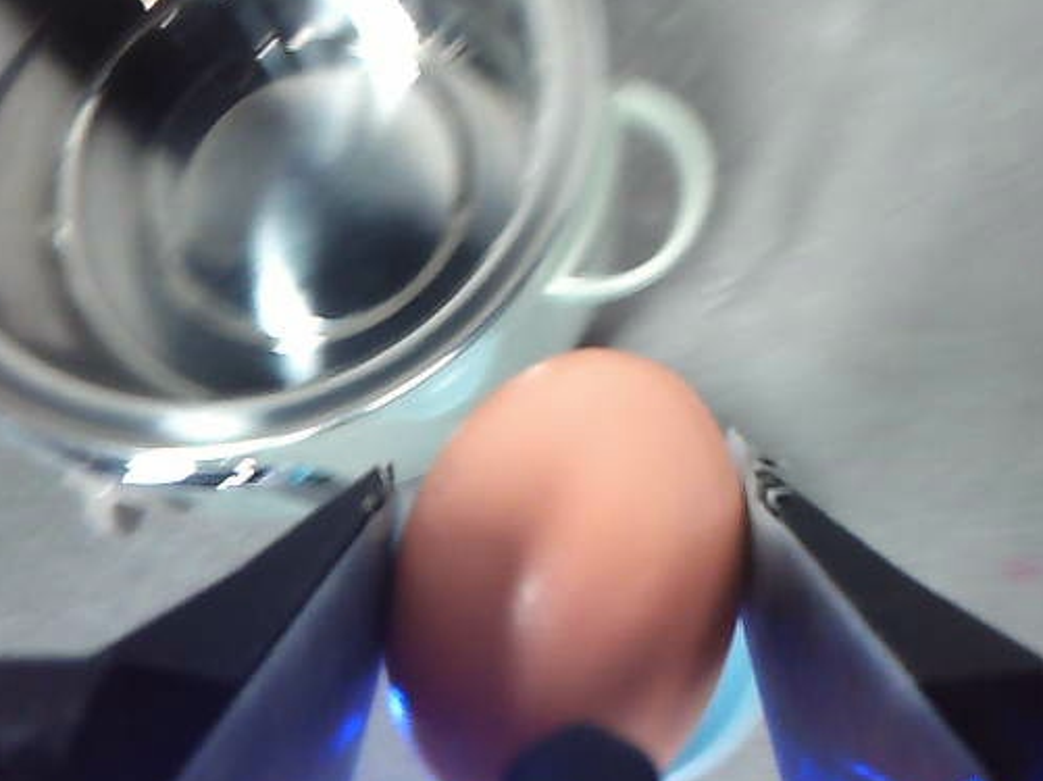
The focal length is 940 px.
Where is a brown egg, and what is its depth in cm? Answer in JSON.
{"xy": [573, 552], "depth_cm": 10.6}
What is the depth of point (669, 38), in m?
0.437
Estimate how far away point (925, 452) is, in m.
0.385
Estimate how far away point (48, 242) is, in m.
0.339
